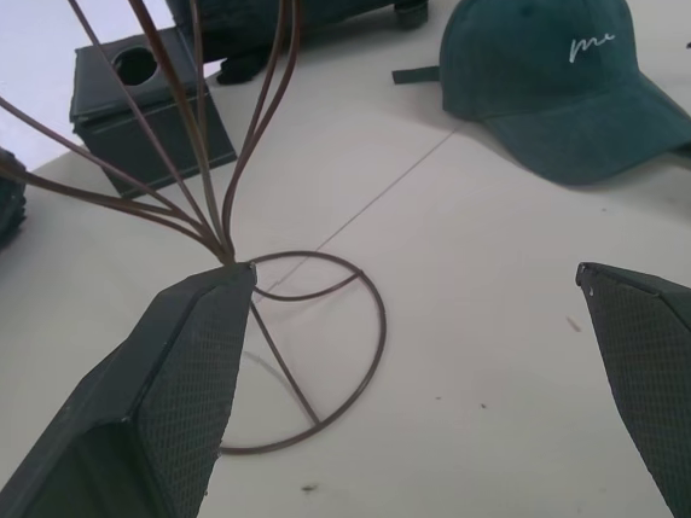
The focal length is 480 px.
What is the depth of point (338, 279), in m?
0.33
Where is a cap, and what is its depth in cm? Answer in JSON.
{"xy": [539, 60], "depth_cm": 38.4}
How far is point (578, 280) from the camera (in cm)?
9.9
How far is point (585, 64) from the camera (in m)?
0.38
